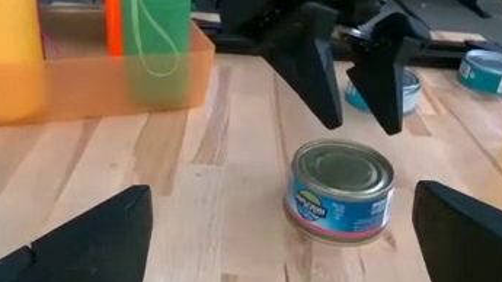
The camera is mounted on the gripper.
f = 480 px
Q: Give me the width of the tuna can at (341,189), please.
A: 7.4 centimetres or so.
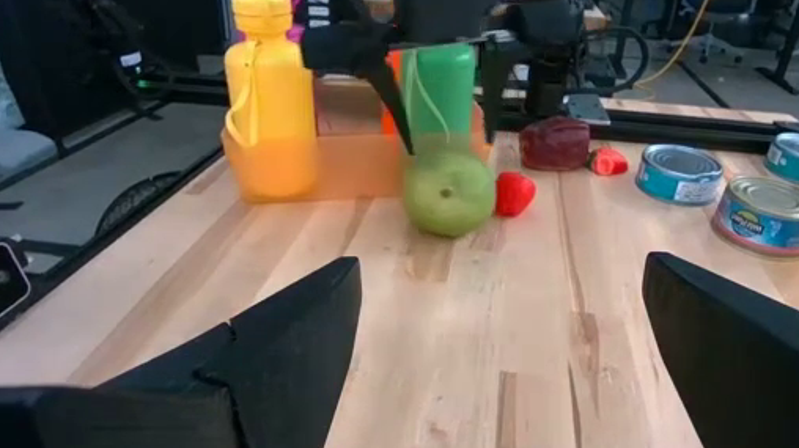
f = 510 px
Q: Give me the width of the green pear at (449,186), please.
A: 7.4 centimetres or so.
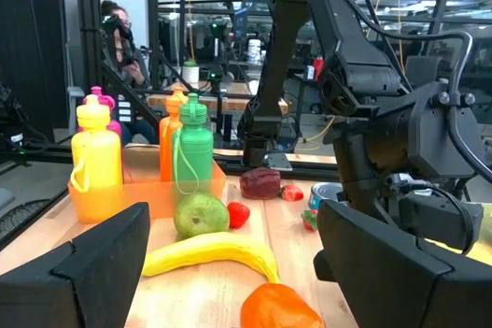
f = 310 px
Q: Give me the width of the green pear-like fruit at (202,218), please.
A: 7.6 centimetres or so.
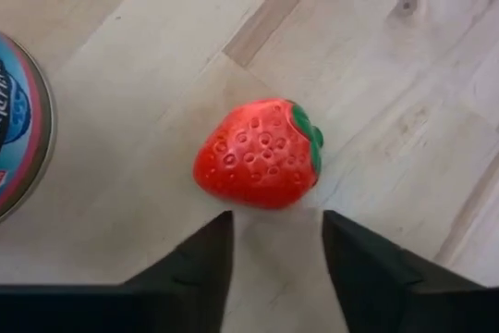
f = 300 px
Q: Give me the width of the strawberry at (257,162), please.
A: 3.9 centimetres or so.
